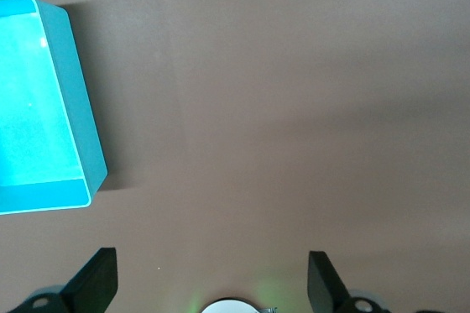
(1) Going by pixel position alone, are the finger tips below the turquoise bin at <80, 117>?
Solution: Yes.
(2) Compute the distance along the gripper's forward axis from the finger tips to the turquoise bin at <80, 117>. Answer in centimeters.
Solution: 37.2 cm.
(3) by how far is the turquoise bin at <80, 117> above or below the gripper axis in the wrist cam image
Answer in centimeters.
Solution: Around 7.6 cm up, I think.
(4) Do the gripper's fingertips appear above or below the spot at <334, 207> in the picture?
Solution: In the picture, the gripper's fingertips are below the spot at <334, 207>.
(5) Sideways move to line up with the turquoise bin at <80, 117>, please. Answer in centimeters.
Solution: Should be 24.0 cm to the left.
